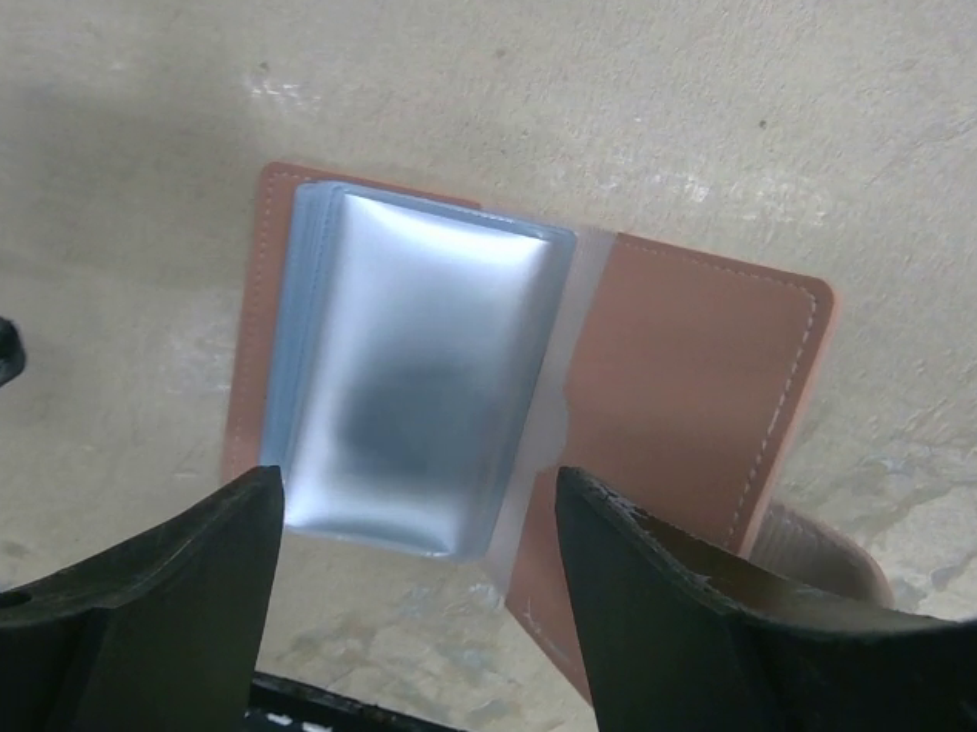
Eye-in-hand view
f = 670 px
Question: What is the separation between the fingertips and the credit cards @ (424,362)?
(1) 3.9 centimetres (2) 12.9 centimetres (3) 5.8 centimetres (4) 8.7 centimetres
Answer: 1

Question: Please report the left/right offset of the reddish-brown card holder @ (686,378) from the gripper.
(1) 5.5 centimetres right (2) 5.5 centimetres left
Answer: 1

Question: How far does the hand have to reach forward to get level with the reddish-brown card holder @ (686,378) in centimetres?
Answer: 0.9 centimetres

